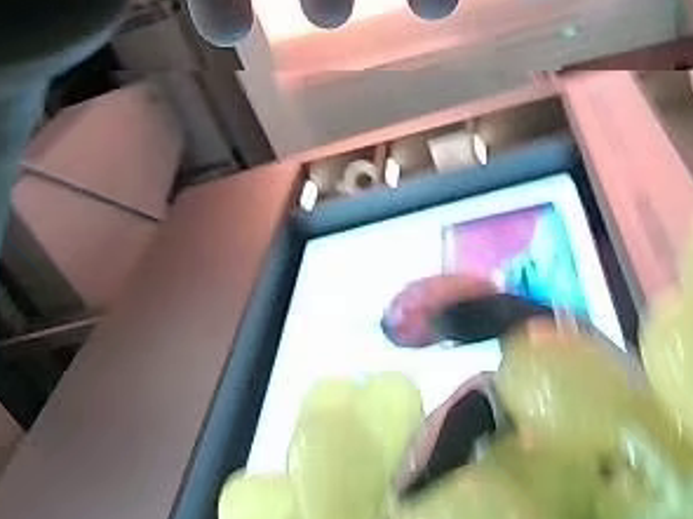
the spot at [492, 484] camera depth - 102 mm
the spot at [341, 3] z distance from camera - 192 mm
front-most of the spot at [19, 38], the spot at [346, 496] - the spot at [19, 38]
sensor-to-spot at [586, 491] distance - 98 mm
